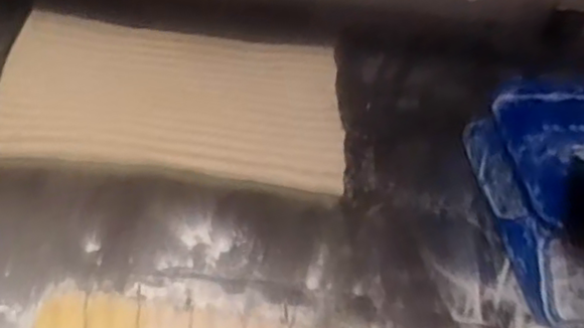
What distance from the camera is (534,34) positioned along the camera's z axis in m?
1.326

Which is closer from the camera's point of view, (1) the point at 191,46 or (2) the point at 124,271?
(2) the point at 124,271

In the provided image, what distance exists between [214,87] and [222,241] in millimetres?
263

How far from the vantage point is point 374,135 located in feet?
3.409

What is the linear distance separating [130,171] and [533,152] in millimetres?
529

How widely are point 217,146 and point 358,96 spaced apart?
260 millimetres

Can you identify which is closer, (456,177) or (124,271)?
(124,271)

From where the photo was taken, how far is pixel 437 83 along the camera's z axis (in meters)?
1.139

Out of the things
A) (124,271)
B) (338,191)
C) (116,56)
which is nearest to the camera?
(124,271)

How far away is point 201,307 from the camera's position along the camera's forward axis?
0.801 metres

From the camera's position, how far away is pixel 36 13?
100.4cm

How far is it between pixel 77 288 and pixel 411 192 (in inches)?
19.03

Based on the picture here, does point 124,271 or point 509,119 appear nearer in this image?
point 124,271

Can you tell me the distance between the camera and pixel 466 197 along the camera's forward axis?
991 mm

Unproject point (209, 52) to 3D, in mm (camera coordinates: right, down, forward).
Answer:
(-135, -179, 1052)

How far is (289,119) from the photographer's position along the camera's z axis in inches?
38.34

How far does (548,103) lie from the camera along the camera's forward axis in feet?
3.317

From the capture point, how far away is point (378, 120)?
1059 millimetres

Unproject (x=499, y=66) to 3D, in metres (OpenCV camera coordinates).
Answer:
(0.339, -0.165, 1.209)

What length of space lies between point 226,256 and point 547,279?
39.2 centimetres

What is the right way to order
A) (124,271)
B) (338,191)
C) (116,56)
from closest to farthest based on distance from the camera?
(124,271)
(338,191)
(116,56)

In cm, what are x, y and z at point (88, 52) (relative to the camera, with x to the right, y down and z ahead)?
(-32.2, -17.6, 99.5)

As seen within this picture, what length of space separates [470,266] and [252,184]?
304 millimetres
